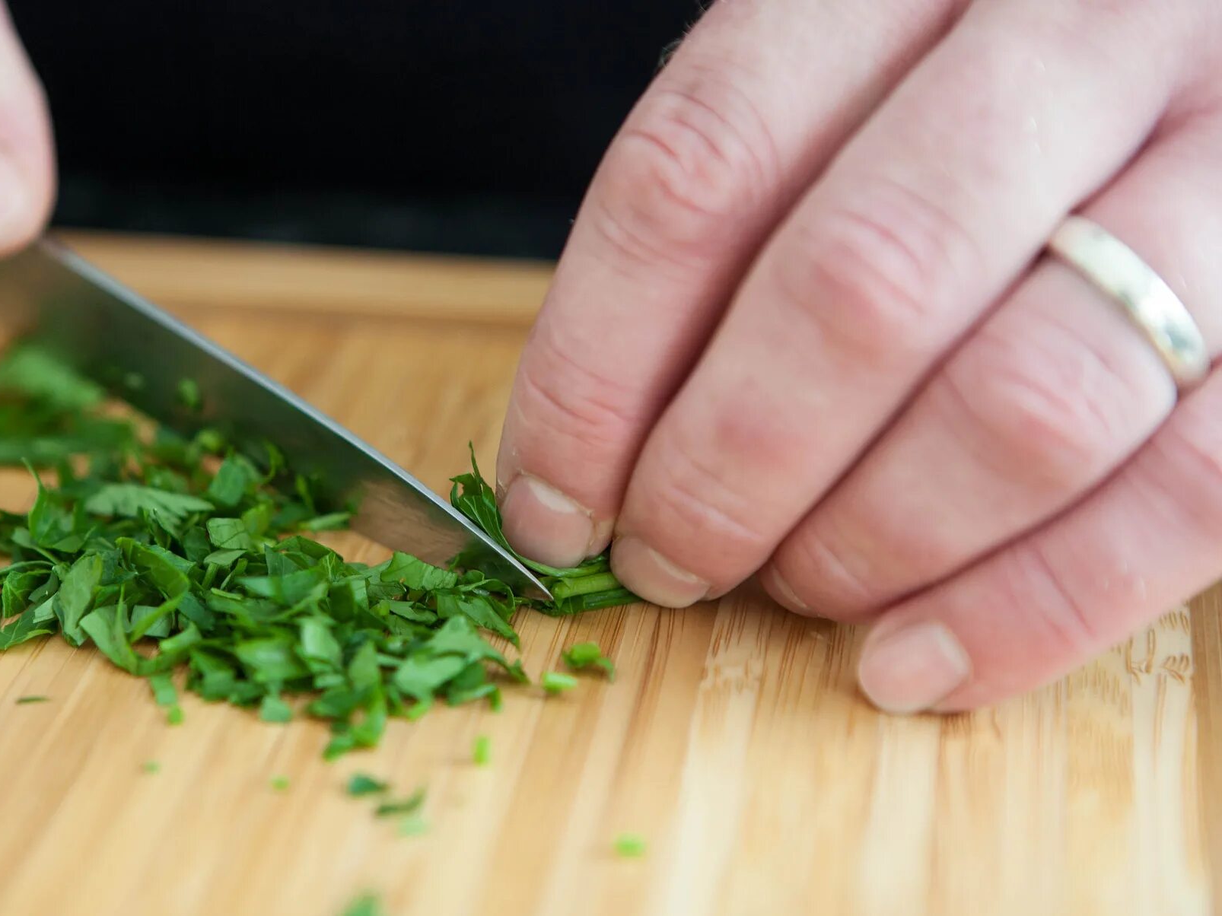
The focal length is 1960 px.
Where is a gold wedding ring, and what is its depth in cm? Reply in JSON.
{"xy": [1136, 295], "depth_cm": 18.1}
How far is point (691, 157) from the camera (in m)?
0.191
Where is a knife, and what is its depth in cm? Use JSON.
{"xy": [145, 352], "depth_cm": 25.0}
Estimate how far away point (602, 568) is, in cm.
21.5
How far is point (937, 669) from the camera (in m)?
0.195
